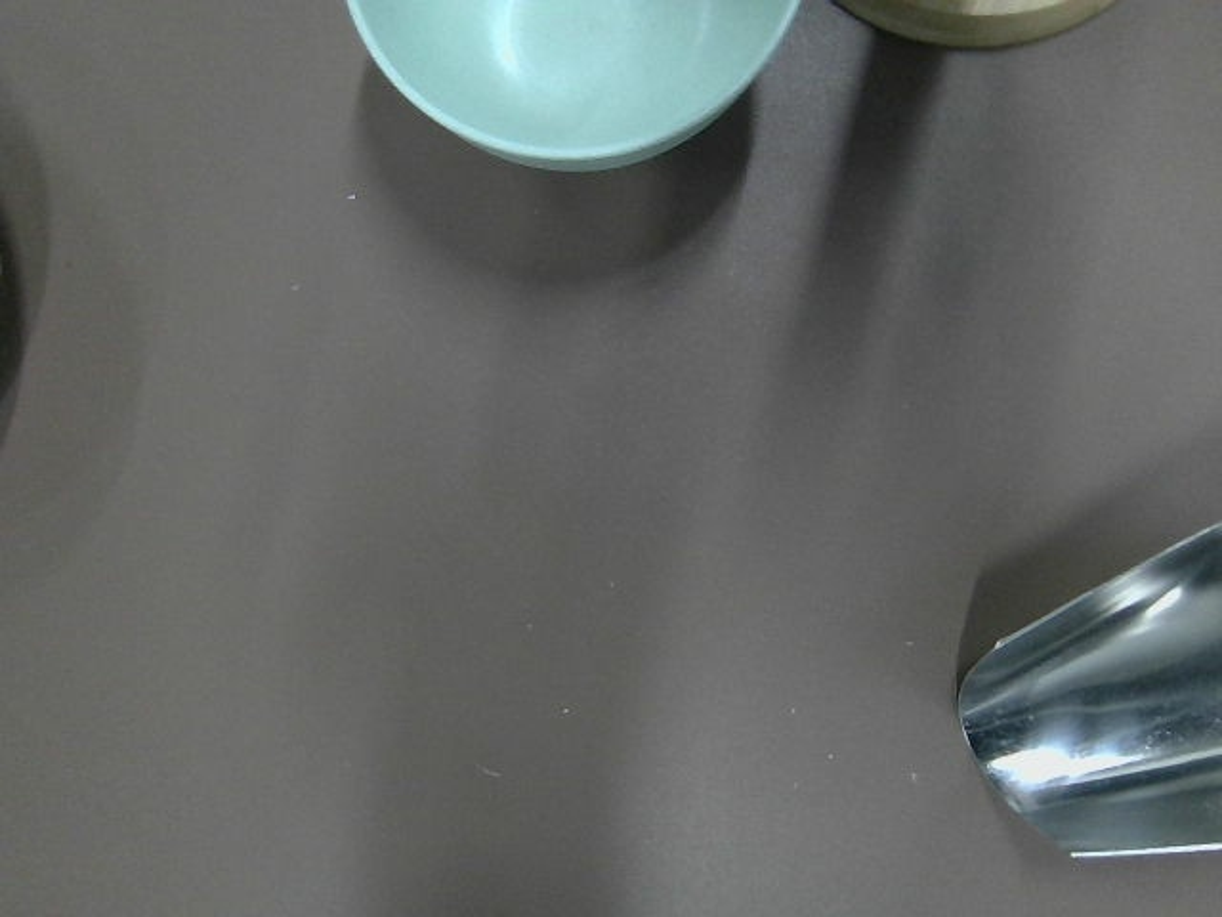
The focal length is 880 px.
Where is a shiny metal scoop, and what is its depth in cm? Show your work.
Position in the image: (1093, 707)
Opposite edges: (1090, 593), (1090, 854)
Span in the image = 854 - 593 = 261 px
True span: about 8.2 cm
Distance from the camera = focal length * true span / span in the image = 880 * 8.2 / 261 = 27.6 cm
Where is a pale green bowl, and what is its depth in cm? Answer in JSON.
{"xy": [554, 85], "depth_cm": 30.1}
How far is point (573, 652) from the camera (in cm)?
29.7
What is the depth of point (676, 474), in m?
0.298
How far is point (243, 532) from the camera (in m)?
0.304
